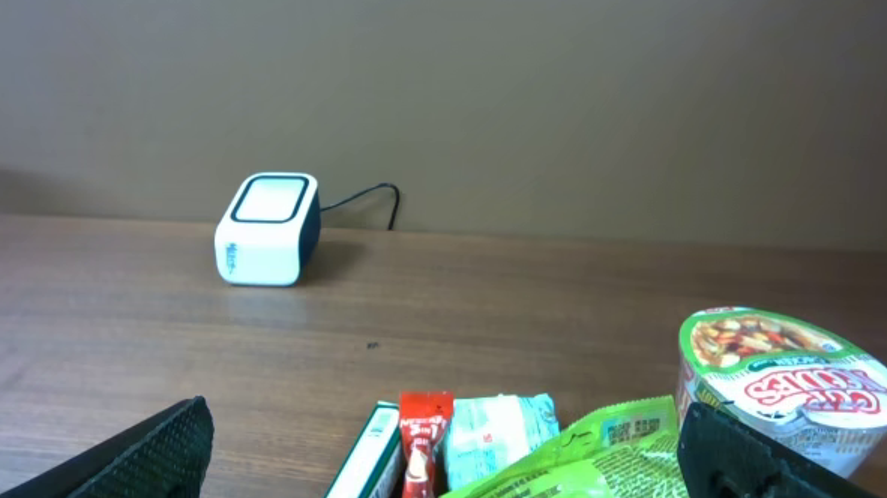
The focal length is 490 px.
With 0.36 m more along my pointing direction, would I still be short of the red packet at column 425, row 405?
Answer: no
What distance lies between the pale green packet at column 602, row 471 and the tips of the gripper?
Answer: Close to 0.172 m.
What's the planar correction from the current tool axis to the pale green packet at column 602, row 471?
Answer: Shift 0.074 m right and 0.123 m down.
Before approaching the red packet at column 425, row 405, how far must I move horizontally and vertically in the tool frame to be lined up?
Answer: Move 0.013 m left and 0.144 m down.
